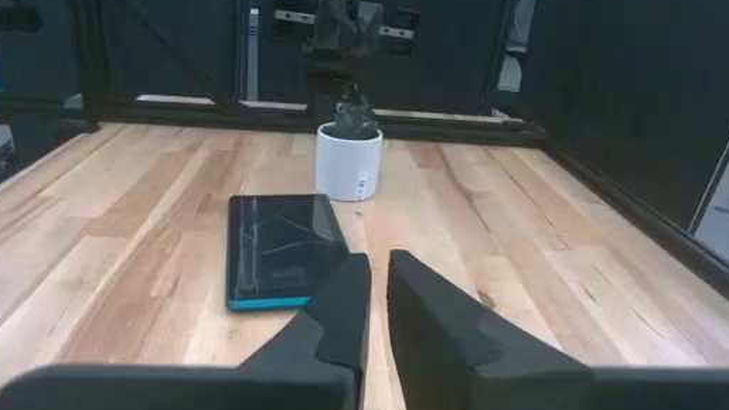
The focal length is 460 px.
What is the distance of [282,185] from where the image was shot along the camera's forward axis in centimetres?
55.4

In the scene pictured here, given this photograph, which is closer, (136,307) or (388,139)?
(136,307)

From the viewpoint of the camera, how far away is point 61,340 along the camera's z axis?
0.300m

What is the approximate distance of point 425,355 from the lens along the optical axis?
7.7 centimetres

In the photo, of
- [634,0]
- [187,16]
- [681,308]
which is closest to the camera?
[681,308]

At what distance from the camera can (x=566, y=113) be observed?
2.525 feet

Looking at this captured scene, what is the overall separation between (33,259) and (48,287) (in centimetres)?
5.0

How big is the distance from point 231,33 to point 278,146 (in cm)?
52.1

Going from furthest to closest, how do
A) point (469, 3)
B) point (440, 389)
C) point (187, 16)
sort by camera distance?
point (469, 3)
point (187, 16)
point (440, 389)

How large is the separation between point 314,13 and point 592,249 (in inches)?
15.43

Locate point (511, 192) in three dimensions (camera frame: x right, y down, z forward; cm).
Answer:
(18.6, -1.6, 60.0)

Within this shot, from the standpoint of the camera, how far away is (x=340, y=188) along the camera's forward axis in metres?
0.525

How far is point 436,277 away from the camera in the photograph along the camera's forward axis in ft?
0.299

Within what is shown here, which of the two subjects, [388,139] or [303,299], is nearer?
[303,299]

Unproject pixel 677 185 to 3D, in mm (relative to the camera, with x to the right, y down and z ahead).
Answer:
(368, -23, 565)

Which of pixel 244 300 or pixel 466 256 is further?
pixel 466 256

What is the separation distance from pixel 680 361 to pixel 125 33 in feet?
2.733

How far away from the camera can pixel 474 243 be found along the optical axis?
47.4cm

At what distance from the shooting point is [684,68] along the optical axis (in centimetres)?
56.5

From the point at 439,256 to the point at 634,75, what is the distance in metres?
0.413

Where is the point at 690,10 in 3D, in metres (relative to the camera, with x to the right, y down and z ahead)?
(0.384, -0.231, 0.561)

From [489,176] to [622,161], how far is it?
18.2 cm

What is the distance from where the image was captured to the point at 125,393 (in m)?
0.034
